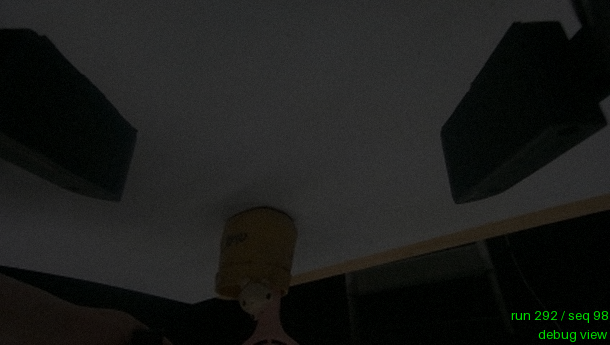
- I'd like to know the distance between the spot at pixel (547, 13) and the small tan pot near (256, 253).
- It's about 27.2 cm.
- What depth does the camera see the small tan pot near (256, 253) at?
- Roughly 29.9 cm from the viewpoint.
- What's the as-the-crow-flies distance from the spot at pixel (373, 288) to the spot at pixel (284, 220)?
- Roughly 164.9 cm.
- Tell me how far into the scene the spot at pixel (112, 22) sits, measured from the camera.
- 16.3 cm or so.
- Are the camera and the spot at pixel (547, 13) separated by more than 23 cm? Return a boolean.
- False
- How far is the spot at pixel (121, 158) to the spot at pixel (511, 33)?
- My estimate is 9.5 cm.
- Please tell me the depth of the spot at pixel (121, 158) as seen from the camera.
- About 8.2 cm.
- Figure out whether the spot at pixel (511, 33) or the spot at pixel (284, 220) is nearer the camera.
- The spot at pixel (511, 33), I think.
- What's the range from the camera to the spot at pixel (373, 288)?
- The depth is 179.9 cm.
